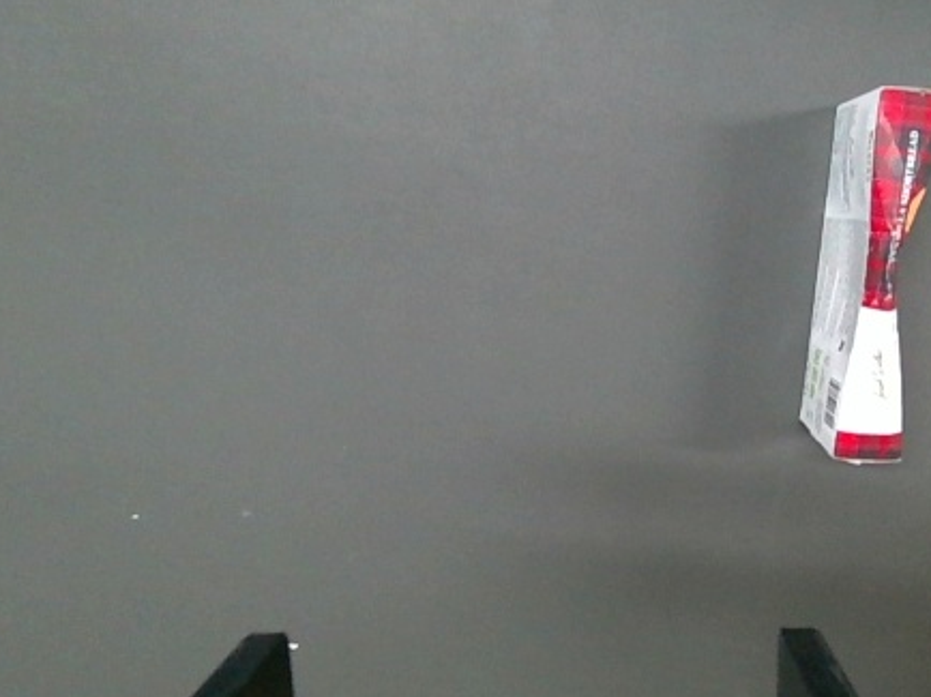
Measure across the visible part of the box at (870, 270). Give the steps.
Actual size ≈ 21.2 cm
Opposite edges: (842, 460), (898, 87)
Size in pixels = √((898 - 842)² + (460 - 87)²) = 377 px
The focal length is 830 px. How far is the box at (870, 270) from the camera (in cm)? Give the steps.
Distance = focal length × actual size / size in pixels = 830 × 21.2 / 377 = 46.7 cm
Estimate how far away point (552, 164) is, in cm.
55.3
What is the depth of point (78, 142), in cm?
55.5
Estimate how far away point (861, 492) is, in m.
0.596
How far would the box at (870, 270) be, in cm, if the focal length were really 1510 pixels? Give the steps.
Distance = focal length × actual size / size in pixels = 1510 × 21.2 / 377 = 84.9 cm
